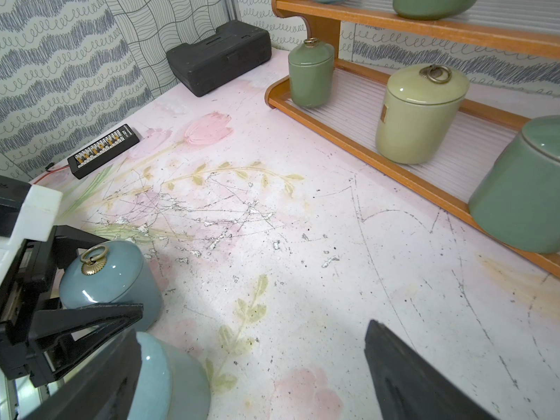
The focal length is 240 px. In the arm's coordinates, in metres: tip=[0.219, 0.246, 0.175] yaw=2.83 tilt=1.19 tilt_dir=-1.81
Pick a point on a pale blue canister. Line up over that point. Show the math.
Pale blue canister: pixel (114, 280)
Where the gripper would land: (284, 389)
Gap right in the image ≈ -0.146 m
Gap up in the image ≈ 0.072 m
Image right, in the arm's axes = (cos(yaw), sin(yaw)) = (cos(2.83), sin(2.83)) = (-0.952, 0.307)
Image up, in the arm's axes = (-sin(yaw), cos(yaw)) = (-0.307, -0.952)
Move = gap right × image right + gap up × image up = -0.146 × (-0.952, 0.307) + 0.072 × (-0.307, -0.952) = (0.117, -0.113) m
New position = tip + move = (0.219, 0.246) + (0.117, -0.113) = (0.336, 0.133) m
Length of the move = √(0.117² + (-0.113)²) = 0.163 m
Lined up before moving (within 0.02 m)? 0.163 ≥ 0.02, so no
